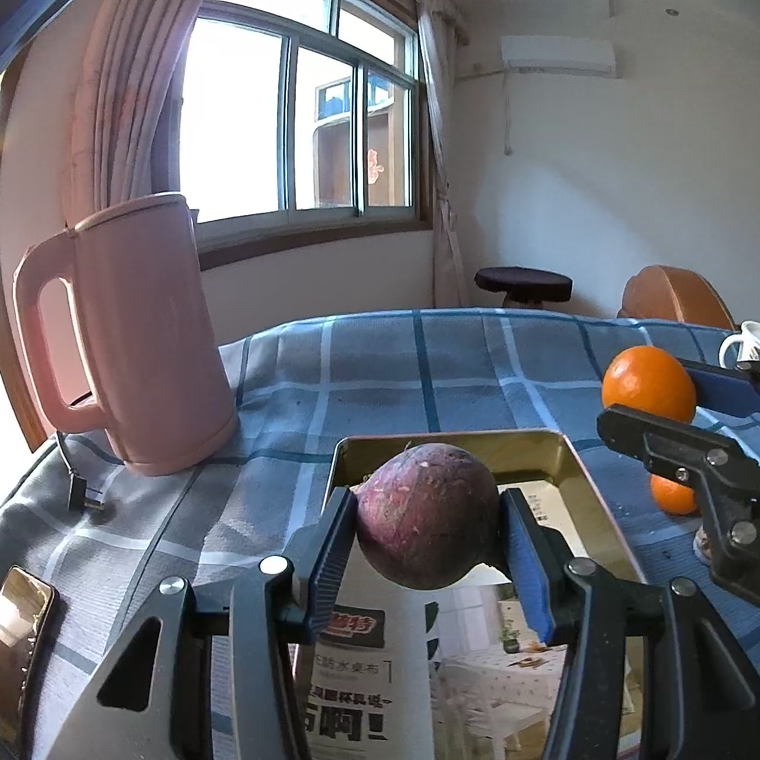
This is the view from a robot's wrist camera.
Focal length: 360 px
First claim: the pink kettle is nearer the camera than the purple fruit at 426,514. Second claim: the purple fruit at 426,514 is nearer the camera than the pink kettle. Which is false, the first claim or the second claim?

the first claim

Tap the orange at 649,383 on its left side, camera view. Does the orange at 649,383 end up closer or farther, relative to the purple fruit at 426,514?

farther

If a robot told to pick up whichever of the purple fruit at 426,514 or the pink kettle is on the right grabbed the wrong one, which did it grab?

the pink kettle

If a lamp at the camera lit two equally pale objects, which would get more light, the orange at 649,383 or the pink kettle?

the orange

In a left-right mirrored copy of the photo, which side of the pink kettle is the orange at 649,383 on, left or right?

left

